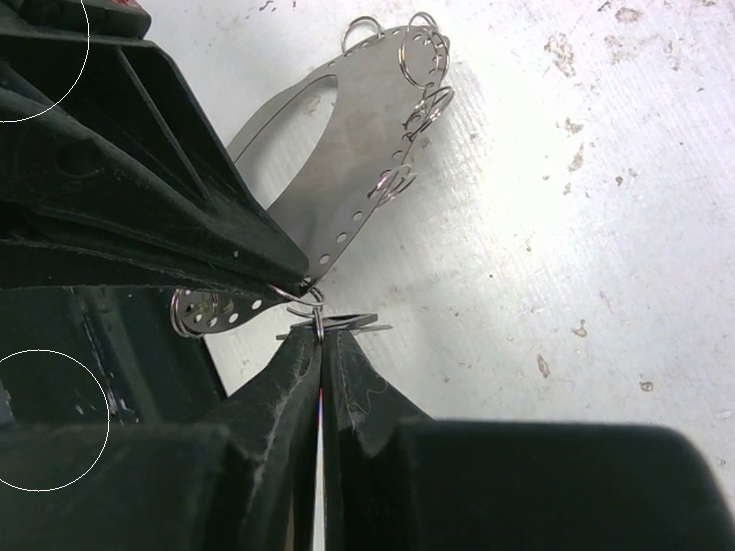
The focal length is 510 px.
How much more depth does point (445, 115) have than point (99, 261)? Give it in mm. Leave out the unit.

141

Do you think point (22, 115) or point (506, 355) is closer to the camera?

point (22, 115)

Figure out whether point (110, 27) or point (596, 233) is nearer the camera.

point (110, 27)

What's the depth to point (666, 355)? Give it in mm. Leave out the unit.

236

